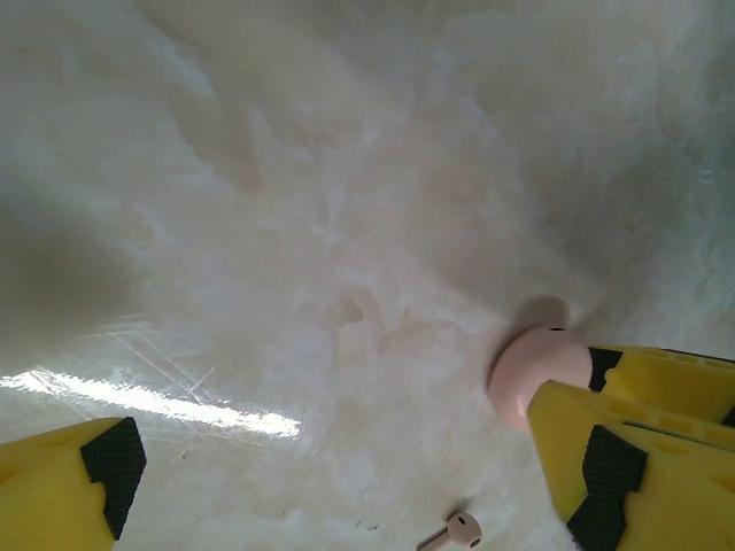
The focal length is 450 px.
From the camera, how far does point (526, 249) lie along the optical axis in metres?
0.178

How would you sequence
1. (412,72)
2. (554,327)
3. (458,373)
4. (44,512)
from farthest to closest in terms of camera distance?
(554,327) → (458,373) → (412,72) → (44,512)

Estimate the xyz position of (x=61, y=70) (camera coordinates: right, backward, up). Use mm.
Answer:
(-60, -90, 42)

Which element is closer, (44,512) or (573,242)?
(44,512)

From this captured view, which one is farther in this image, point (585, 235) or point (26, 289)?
point (585, 235)

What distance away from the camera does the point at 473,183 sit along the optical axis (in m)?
0.153

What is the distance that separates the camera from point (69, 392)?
0.114 meters

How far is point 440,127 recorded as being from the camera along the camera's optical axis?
138mm

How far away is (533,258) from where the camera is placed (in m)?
0.182

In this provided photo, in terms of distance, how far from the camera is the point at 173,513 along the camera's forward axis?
0.143 m

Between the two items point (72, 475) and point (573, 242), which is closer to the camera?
point (72, 475)

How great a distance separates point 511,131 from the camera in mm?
152

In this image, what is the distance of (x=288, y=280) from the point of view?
133 mm

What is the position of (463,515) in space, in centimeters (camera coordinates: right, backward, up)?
(5.1, -22.1, -11.6)

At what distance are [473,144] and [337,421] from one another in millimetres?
107

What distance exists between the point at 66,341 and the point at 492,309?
144 millimetres

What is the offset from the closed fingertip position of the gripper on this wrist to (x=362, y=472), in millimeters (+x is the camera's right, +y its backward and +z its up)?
(0, -86, -43)

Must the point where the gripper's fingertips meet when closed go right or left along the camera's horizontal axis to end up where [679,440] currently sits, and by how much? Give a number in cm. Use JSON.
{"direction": "right", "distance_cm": 5.8}

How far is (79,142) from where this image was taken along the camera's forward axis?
0.096m

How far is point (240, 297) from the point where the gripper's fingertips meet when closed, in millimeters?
56

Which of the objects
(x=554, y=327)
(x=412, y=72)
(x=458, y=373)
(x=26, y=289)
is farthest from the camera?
(x=554, y=327)

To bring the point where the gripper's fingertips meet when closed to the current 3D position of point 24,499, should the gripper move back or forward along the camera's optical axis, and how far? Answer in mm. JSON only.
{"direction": "back", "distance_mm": 30}

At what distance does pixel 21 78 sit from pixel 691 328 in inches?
13.55

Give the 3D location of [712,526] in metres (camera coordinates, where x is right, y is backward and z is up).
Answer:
(0.051, -0.064, -0.035)

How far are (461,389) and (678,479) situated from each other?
12.0 centimetres

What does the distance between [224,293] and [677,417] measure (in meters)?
0.131

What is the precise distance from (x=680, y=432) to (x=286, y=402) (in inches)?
4.45
